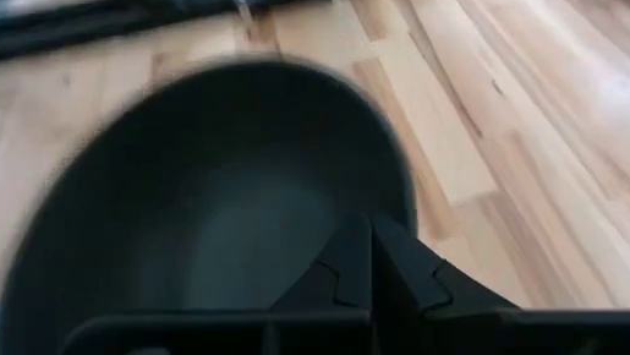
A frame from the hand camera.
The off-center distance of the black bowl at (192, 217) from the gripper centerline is 3 in left.
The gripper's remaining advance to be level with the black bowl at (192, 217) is 3 in.
